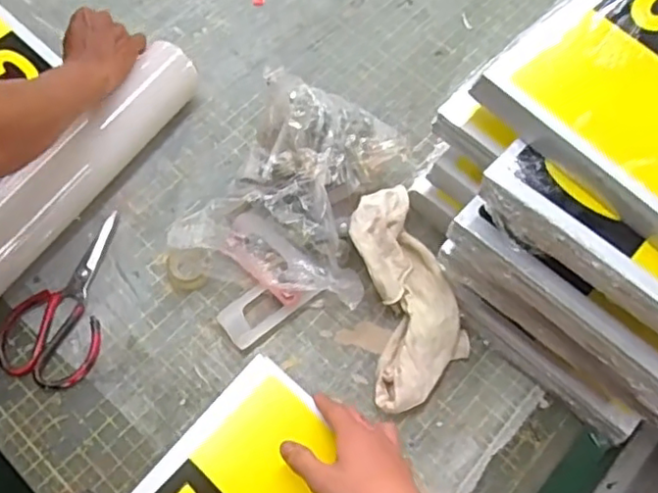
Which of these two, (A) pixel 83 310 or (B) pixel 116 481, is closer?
(B) pixel 116 481

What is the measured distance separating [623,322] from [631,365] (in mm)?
38

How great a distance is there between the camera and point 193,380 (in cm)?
66.3

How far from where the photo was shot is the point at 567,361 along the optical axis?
2.074 feet

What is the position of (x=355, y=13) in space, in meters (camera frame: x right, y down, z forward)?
(0.036, -0.329, 0.898)

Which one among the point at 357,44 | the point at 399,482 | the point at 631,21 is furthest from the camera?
the point at 357,44

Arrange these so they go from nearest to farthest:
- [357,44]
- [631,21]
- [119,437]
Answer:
1. [631,21]
2. [119,437]
3. [357,44]

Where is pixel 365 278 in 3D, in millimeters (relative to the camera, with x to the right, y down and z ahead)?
(39, 35, 696)

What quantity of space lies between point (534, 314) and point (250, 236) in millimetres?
304

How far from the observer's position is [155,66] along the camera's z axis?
74.9cm

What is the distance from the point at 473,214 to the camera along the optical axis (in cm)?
59.9

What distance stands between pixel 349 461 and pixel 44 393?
1.102 ft

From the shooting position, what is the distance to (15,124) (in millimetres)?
525

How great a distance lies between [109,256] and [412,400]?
1.222 feet

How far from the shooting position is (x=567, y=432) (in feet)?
2.21

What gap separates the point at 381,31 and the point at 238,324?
18.45 inches

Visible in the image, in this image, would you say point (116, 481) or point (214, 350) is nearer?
point (116, 481)

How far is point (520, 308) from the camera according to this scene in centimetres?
61.2

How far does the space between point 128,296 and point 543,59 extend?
48.1 centimetres

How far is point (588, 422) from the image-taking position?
2.210 ft

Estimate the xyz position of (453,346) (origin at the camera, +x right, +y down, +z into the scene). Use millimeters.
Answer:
(128, 104, 669)

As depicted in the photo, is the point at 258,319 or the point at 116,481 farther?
the point at 258,319

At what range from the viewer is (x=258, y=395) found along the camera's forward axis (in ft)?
2.09
